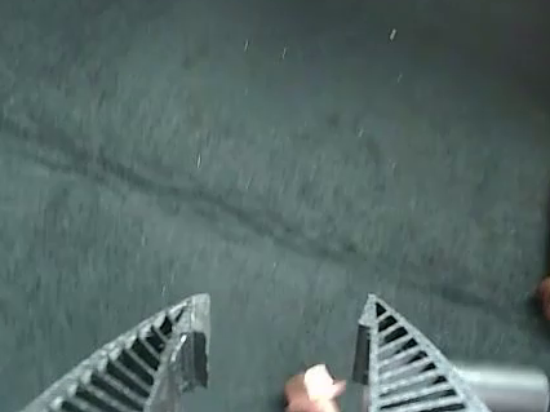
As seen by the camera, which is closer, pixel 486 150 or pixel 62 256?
pixel 62 256

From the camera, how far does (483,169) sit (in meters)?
0.256

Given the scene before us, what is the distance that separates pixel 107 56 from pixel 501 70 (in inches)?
7.31

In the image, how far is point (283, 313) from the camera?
20.0 centimetres

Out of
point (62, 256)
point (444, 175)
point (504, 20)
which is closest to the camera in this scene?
point (62, 256)

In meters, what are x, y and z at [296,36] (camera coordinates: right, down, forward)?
(0.010, -0.077, 0.269)

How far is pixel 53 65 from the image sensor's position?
0.749 feet

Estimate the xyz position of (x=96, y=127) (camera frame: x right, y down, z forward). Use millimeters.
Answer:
(-67, -30, 219)

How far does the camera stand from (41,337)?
0.579 feet

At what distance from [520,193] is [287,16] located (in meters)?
0.130

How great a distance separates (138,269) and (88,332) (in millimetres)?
27

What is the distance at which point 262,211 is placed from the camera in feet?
0.716

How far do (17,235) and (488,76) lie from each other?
222mm

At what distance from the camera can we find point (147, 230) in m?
0.203

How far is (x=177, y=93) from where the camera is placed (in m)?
0.236

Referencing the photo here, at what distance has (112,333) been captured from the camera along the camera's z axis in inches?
7.17

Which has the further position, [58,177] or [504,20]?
[504,20]

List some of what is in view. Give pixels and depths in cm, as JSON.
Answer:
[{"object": "table", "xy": [110, 114], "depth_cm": 22.4}]
